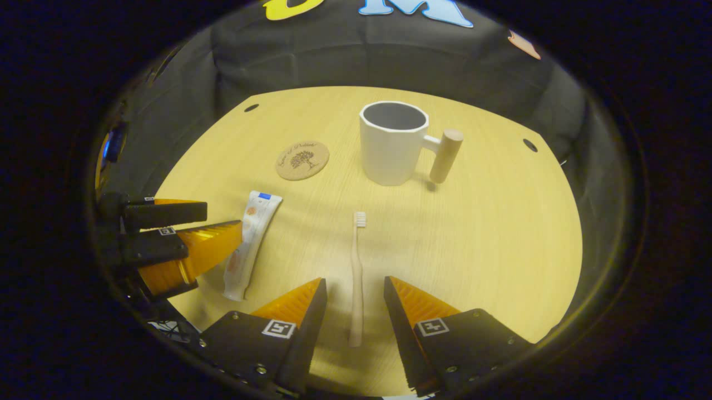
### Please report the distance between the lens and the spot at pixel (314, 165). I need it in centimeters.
It's 26.4 centimeters away.

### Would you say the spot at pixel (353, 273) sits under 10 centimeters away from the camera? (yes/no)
No

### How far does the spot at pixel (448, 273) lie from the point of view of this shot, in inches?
Roughly 6.8 inches from the viewpoint.

